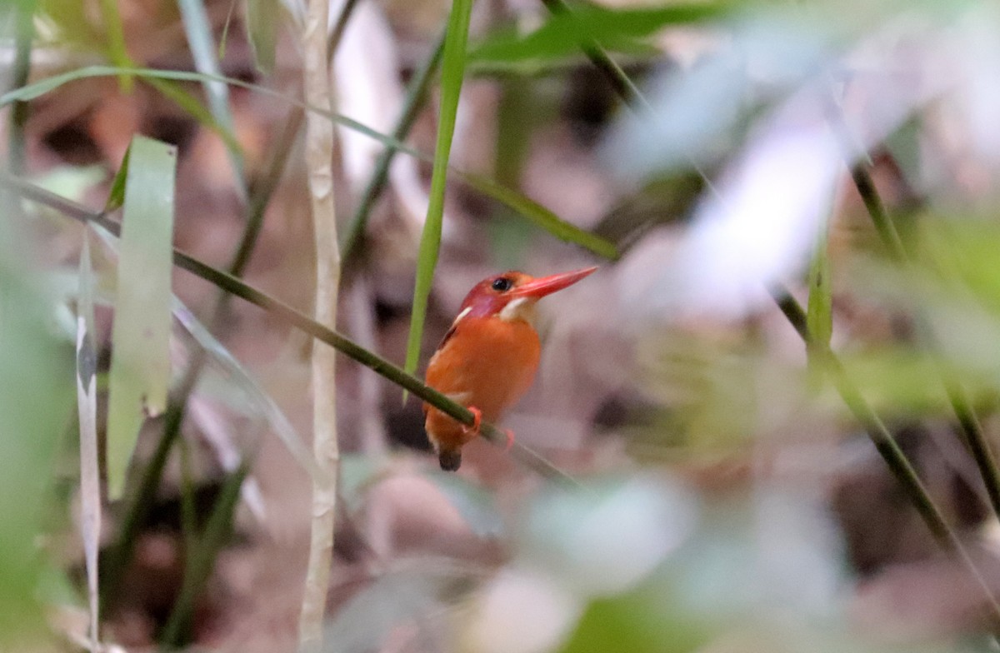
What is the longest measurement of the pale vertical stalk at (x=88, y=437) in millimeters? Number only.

149

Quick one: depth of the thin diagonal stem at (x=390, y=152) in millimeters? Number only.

752

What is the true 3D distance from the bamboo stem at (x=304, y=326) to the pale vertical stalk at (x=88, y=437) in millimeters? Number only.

98

